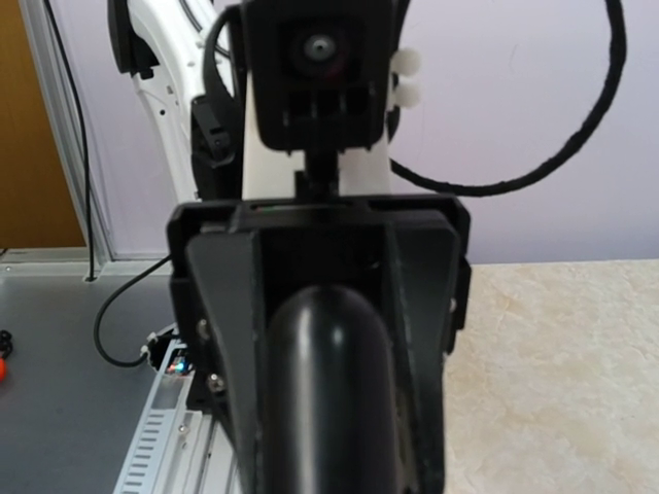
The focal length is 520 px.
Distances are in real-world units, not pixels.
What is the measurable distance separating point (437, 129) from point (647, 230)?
1.309 feet

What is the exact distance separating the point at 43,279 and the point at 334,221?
776 millimetres

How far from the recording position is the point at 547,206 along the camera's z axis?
0.76 m

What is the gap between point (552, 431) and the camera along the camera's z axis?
1.618 ft

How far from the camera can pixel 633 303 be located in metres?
0.65

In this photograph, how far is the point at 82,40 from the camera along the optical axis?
2.127ft

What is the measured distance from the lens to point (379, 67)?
128 mm

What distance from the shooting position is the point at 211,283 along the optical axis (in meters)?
0.14

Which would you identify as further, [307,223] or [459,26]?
[459,26]

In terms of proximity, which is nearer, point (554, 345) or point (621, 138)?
point (554, 345)

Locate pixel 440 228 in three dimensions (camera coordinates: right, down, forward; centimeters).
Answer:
(3.4, -0.5, 15.0)

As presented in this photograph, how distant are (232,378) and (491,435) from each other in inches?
17.82

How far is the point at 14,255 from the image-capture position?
83.9 centimetres

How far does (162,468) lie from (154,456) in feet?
0.06

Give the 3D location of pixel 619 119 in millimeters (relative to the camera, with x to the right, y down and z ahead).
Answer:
(418, -181, 676)

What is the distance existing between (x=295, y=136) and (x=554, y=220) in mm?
725

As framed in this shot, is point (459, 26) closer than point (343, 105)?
No

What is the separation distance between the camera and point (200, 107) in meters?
0.30

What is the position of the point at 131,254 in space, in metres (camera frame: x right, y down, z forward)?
(-0.313, 0.012, 0.823)

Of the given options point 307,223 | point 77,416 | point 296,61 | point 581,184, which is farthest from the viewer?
point 581,184

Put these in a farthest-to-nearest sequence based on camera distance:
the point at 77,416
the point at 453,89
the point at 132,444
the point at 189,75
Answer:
the point at 453,89 → the point at 77,416 → the point at 132,444 → the point at 189,75

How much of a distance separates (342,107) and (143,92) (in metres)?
0.38

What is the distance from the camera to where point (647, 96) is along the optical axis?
655 millimetres
